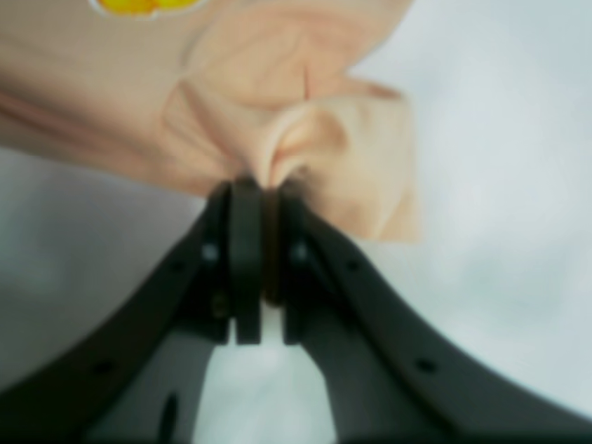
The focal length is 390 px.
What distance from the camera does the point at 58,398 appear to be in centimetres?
4.8

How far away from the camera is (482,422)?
4.9 cm

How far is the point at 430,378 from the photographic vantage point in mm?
56

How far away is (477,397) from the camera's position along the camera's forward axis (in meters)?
0.053
